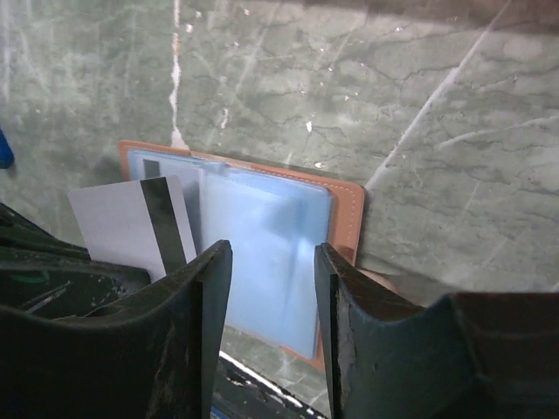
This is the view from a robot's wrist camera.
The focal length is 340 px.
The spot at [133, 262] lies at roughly 0.187 m from the camera.
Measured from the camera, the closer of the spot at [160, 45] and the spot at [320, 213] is the spot at [320, 213].
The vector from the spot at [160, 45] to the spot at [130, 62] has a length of 0.028 m.
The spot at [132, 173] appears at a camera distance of 0.212 m.
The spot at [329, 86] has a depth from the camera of 0.144 m.
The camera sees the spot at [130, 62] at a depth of 0.199 m.
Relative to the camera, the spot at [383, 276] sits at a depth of 0.157 m.
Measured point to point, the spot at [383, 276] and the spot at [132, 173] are 0.159 m apart.
